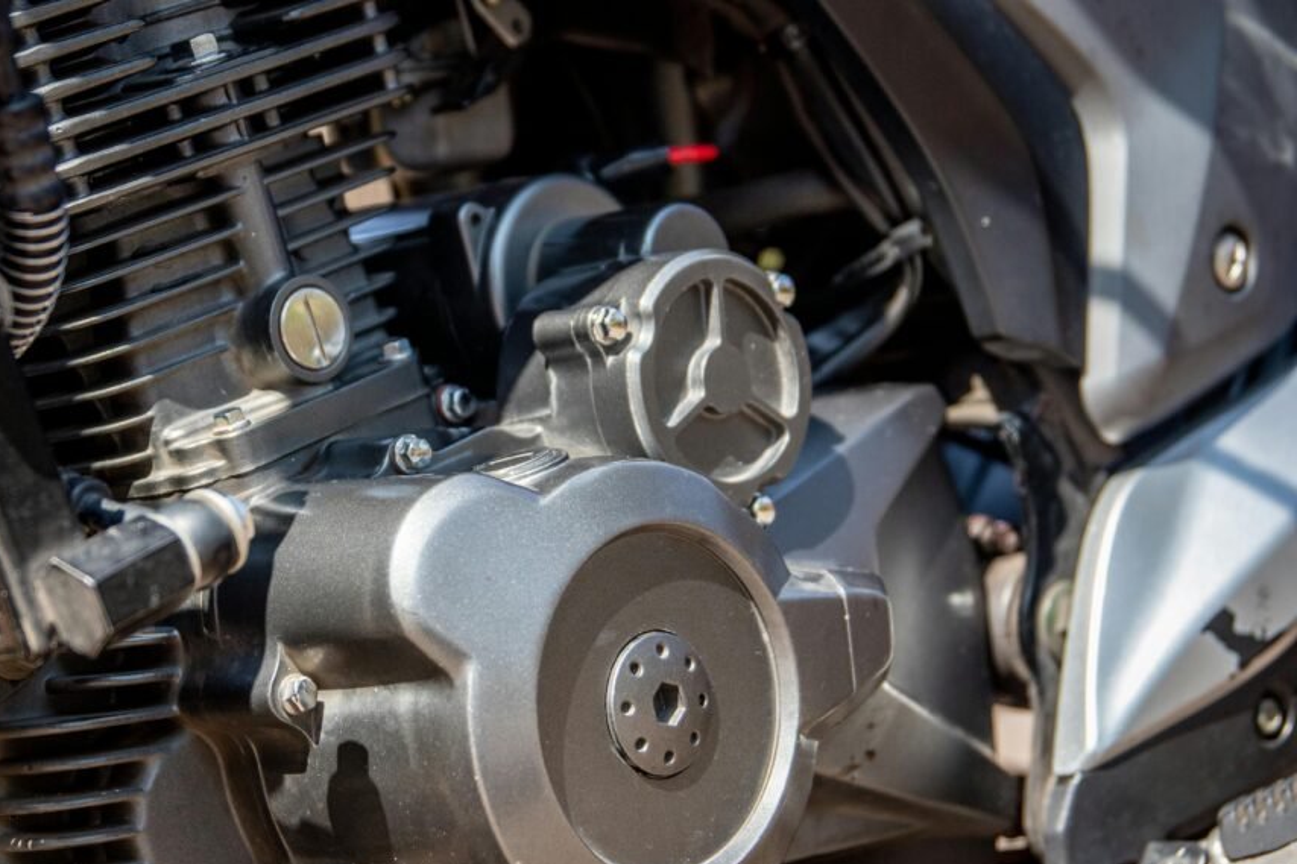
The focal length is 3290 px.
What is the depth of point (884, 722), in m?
1.275
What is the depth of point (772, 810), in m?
1.107
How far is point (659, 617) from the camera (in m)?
1.081
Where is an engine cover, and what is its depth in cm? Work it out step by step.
Location: (558, 697)
Endpoints: (272, 673), (874, 684)
Size in pixels = √((874 − 272)² + (684 − 673)²) = 602 px
Actual size ≈ 19.3 cm
Distance from the camera = focal length × actual size ÷ size in pixels = 3290 × 19.3 ÷ 602 = 105.5 cm
